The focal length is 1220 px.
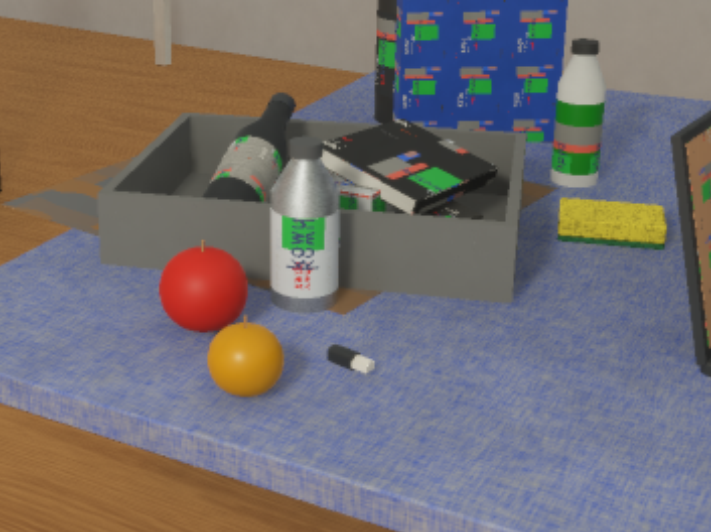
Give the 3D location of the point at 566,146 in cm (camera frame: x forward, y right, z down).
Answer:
(144.0, 24.1, -13.9)

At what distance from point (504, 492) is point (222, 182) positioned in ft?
1.55

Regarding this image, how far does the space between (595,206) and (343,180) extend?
0.28 m

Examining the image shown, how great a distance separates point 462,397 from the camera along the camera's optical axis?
0.98 meters

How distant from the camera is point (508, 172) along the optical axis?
140.2 centimetres

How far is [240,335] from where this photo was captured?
945 mm

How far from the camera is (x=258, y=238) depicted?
116.3 centimetres

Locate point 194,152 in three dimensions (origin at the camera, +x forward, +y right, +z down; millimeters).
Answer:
(1451, -193, -136)

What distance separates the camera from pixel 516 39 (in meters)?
1.56

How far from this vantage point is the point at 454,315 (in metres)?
1.12

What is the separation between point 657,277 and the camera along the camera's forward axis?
1.22m

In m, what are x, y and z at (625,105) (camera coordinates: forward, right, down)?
(1.790, 0.381, -0.230)

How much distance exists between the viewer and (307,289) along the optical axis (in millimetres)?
1104

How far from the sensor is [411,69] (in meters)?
1.56
